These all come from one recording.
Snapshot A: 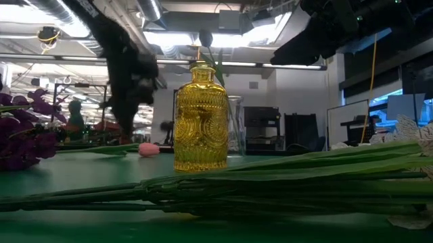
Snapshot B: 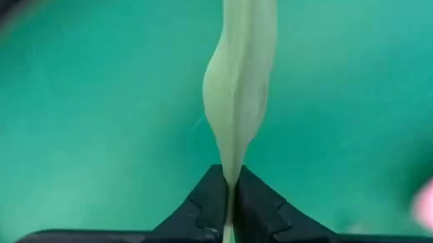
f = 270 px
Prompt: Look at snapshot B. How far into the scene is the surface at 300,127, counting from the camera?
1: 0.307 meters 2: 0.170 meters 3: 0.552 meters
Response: 2

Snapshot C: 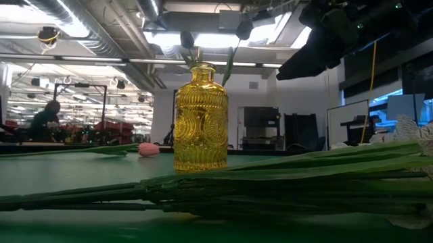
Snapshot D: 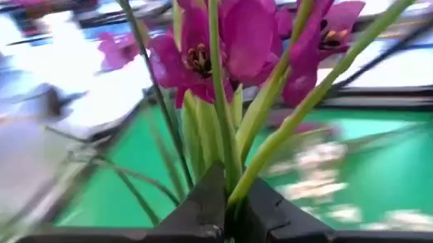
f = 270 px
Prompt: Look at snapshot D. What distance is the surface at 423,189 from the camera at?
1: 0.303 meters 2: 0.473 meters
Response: 2

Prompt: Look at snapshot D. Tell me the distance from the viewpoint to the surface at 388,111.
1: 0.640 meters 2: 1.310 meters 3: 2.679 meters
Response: 1

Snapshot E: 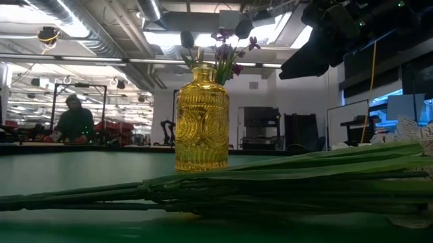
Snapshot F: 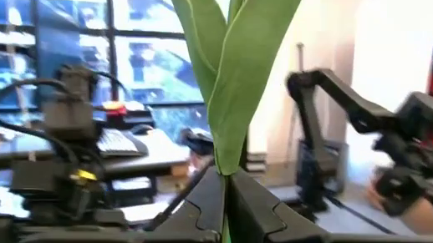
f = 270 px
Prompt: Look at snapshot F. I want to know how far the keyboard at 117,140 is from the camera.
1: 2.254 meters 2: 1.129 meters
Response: 2

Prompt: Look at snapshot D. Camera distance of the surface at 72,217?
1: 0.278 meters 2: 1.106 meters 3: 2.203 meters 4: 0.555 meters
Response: 4

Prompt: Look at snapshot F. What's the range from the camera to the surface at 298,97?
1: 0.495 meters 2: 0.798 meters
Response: 2

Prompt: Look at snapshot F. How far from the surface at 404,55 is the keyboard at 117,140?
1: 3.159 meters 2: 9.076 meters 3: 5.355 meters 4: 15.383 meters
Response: 1

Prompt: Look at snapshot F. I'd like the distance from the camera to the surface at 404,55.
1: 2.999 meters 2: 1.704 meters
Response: 1

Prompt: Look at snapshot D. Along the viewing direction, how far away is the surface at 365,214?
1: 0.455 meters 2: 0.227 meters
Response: 1

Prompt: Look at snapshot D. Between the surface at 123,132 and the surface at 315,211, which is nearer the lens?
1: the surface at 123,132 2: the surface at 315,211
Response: 2

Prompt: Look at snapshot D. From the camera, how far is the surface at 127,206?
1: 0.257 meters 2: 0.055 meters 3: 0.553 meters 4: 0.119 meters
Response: 3

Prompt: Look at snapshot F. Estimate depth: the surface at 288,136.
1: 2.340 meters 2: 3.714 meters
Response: 2

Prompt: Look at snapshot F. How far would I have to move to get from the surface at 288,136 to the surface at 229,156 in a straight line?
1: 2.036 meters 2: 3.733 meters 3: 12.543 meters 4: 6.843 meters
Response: 2

